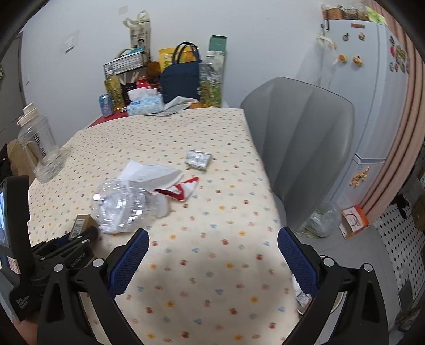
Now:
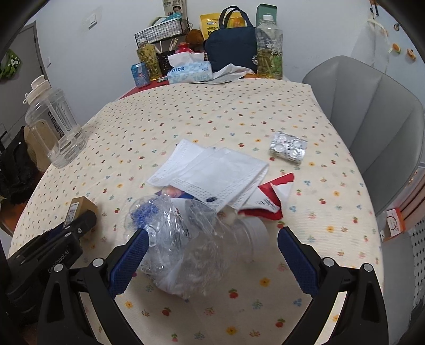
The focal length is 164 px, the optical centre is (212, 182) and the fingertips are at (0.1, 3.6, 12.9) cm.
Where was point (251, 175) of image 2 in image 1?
[169, 177]
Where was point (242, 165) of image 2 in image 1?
[164, 172]
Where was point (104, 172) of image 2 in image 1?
[81, 184]
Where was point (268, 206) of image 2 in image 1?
[172, 189]
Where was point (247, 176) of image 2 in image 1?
[166, 178]
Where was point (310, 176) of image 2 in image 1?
[213, 177]
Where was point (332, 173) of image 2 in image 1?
[233, 174]
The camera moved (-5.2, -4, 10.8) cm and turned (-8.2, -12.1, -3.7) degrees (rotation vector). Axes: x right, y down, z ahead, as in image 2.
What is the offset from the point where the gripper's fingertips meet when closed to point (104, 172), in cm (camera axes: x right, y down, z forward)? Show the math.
In image 1: (81, 184)
Lens distortion: too large to triangulate
Depth by eye ≈ 21.9 cm
Right of the camera ≈ -17.2 cm
Down from the camera ≈ -1.5 cm
From the fingertips = (right, down, depth) − fingertips = (-17.2, -1.5, 21.9) − (0.1, 3.6, 12.9) = (-17.3, -5.1, 9.0) cm
Would the fingertips close on that exact spot? no
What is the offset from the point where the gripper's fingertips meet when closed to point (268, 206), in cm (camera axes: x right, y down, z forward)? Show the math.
In image 1: (172, 189)
Lens distortion: small
Corrected for the turn = (172, 189) rotated by (8.2, 12.1, 3.7) degrees = (208, 164)
Parallax in x = 208 − 268 = -60 px
Pixels from centre = 208 − 212 = -4 px
Depth = (focal length × move right − pixels from centre × move ahead) ÷ parallax = (164 × (-5.2) − (-4) × 10.8) ÷ (-60) = (-852.8 − (-43.2)) ÷ (-60) = -809.6 ÷ (-60) = 13.5 cm
Right of the camera ≈ 4.8 cm
Down from the camera ≈ 2.1 cm
From the fingertips = (right, down, depth) − fingertips = (4.8, 2.1, 13.5) − (0.1, 3.6, 12.9) = (4.7, -1.5, 0.6) cm
Would the fingertips close on that exact spot? maybe
